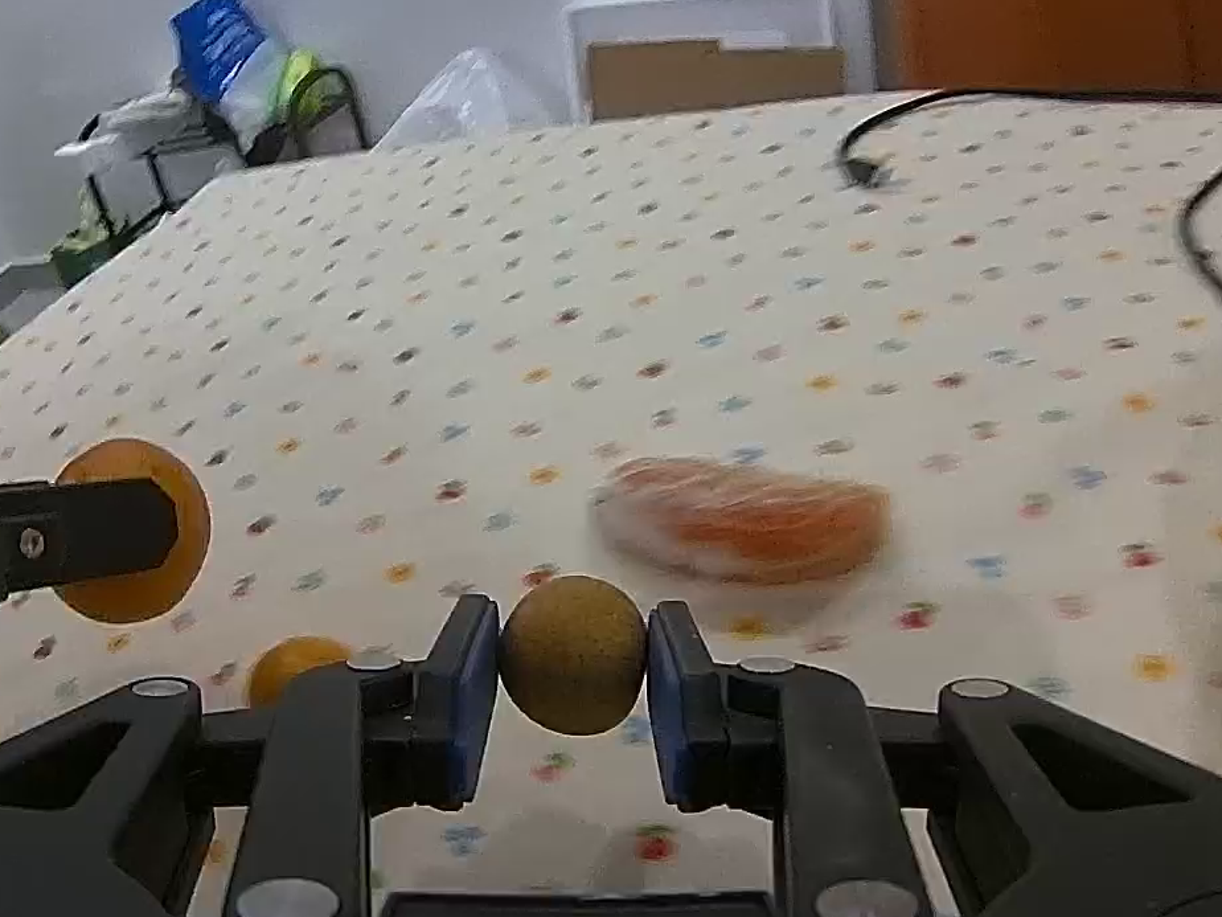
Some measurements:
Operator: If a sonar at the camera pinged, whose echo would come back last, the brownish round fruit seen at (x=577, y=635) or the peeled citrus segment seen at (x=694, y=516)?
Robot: The peeled citrus segment.
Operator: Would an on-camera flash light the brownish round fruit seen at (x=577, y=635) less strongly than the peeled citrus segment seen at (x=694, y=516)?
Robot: No.
